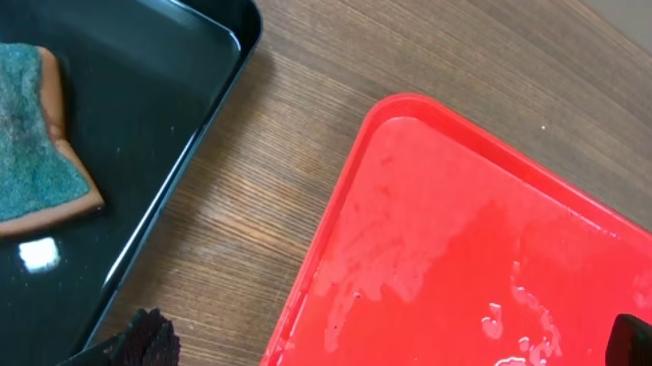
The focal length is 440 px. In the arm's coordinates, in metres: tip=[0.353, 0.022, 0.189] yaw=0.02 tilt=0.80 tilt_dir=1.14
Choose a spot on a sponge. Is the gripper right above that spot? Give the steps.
Sponge: pixel (31, 190)
Where the gripper would land: (259, 308)
Offset right in the image ~ -0.118 m
Offset up in the image ~ 0.057 m
Image right, in the arm's axes = (cos(yaw), sin(yaw)) = (cos(0.02), sin(0.02)) = (1.000, 0.020)
Image up, in the arm's axes = (-sin(yaw), cos(yaw)) = (-0.020, 1.000)
Move = offset right * image right + offset up * image up = -0.118 * (1.000, 0.020) + 0.057 * (-0.020, 1.000) = (-0.119, 0.055) m
Target = tip + move = (0.353, 0.022) + (-0.119, 0.055) = (0.234, 0.077) m
Distance to move = sqrt((-0.119)**2 + 0.055**2) = 0.131 m
Lined up (within 0.02 m)? 0.131 >= 0.02, so no
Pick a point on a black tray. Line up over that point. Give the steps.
Black tray: pixel (146, 26)
Where the gripper would land: (259, 308)
Offset right in the image ~ -0.086 m
Offset up in the image ~ 0.176 m
Image right, in the arm's axes = (cos(yaw), sin(yaw)) = (cos(0.02), sin(0.02)) = (1.000, 0.020)
Image up, in the arm's axes = (-sin(yaw), cos(yaw)) = (-0.020, 1.000)
Move = offset right * image right + offset up * image up = -0.086 * (1.000, 0.020) + 0.176 * (-0.020, 1.000) = (-0.090, 0.174) m
Target = tip + move = (0.353, 0.022) + (-0.090, 0.174) = (0.263, 0.196) m
Distance to move = sqrt((-0.090)**2 + 0.174**2) = 0.196 m
Already lined up (within 0.02 m)? 0.196 >= 0.02, so no
